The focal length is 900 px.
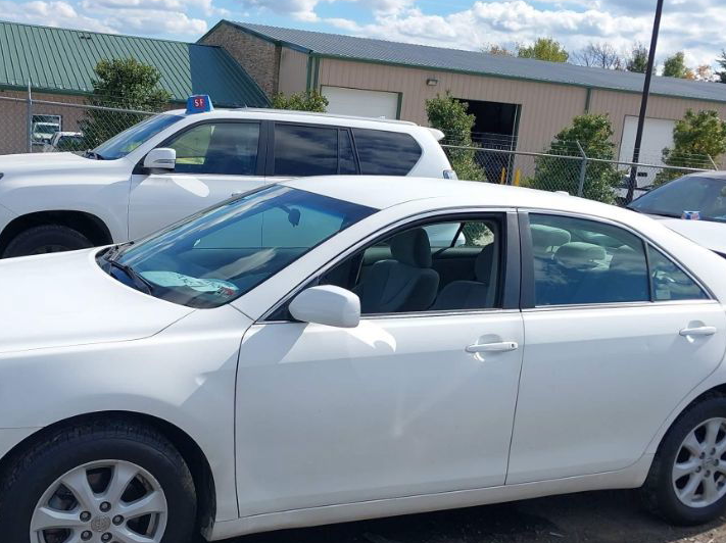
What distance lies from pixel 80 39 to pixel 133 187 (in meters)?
27.5

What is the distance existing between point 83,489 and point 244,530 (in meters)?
0.68

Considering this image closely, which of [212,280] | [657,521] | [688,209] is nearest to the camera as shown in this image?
[212,280]

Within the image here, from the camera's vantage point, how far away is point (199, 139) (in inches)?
311

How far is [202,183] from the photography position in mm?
7805

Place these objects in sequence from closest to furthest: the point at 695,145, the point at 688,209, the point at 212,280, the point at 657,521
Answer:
1. the point at 212,280
2. the point at 657,521
3. the point at 688,209
4. the point at 695,145

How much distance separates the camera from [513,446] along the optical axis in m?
3.99

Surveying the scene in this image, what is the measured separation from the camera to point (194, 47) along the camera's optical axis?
116 ft

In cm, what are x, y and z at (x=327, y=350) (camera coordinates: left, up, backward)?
(14, -31, -352)

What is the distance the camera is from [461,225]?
13.7 ft

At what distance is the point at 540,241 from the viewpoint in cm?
423

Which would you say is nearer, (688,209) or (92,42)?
(688,209)

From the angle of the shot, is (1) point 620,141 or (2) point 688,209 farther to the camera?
(1) point 620,141

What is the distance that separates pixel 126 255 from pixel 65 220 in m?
3.47

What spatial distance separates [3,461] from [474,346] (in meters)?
1.93

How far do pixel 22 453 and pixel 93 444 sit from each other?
9.7 inches

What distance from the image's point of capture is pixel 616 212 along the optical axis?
179 inches

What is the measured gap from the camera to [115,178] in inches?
298

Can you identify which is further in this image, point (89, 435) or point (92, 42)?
point (92, 42)

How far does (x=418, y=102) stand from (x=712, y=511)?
27862 millimetres

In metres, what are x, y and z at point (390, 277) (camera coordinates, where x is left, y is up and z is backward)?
(-0.12, -0.03, -4.02)

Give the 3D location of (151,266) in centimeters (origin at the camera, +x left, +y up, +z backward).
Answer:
(97, 2, -409)

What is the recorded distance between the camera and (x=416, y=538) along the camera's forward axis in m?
4.25
